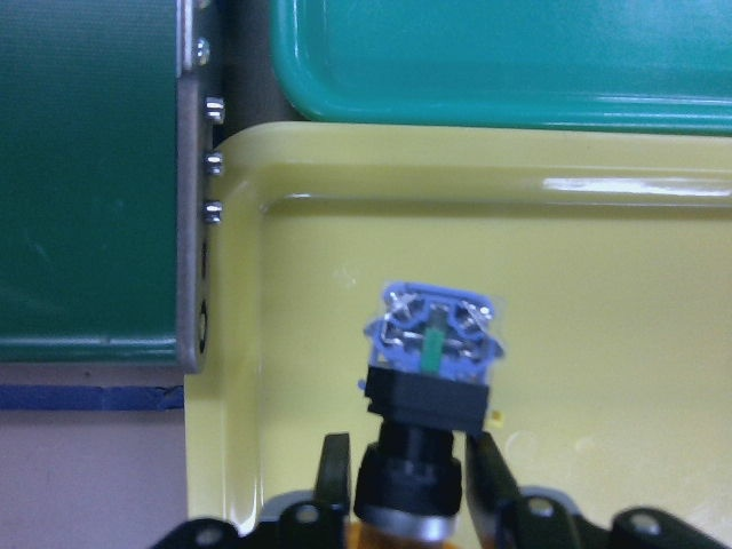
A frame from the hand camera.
Relative to the camera, the spot at (618, 237) sits at a depth of 9.1 in.
The spot at (169, 509) is at a depth of 8.6 in.
From the lens, the spot at (244, 246) is about 7.9 in away.
The depth of the spot at (62, 55) is 5.2 in.
Measured from the camera, the spot at (420, 199) is 8.5 in away.
